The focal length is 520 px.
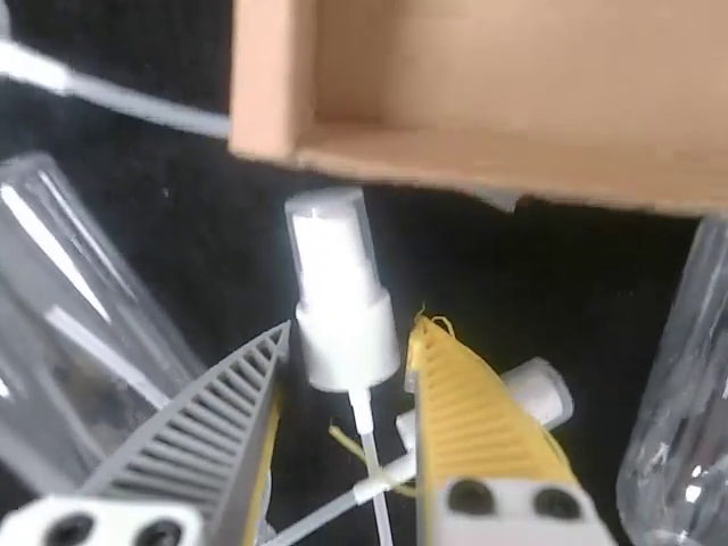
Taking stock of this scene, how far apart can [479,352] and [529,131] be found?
59 mm

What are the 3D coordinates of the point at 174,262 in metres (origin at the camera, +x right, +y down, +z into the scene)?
(-0.045, -0.001, 0.133)

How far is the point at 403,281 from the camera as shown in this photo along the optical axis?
13.7 centimetres

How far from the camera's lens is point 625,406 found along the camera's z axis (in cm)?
14.9

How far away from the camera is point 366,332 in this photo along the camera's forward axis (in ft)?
0.369

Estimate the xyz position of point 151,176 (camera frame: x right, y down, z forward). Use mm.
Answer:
(-49, -22, 127)

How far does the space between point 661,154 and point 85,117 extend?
138mm

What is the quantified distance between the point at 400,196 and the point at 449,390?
0.050 metres

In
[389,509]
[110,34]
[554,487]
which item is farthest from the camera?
[389,509]

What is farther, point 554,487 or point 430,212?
point 430,212

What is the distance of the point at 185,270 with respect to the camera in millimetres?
133

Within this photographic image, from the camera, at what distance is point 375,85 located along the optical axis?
12.0 centimetres

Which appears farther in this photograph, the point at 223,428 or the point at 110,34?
the point at 110,34

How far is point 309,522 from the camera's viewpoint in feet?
0.509

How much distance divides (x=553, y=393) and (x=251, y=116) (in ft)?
0.336

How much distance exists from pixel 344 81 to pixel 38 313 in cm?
9.8

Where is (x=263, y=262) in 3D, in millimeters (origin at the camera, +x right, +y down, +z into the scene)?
(-23, -1, 134)

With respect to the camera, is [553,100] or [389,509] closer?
[553,100]

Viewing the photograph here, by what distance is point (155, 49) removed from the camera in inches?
4.74

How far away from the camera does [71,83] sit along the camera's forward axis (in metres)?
0.120

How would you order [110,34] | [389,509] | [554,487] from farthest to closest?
[389,509] → [110,34] → [554,487]

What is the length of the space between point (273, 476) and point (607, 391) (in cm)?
9.9

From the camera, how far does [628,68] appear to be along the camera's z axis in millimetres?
122
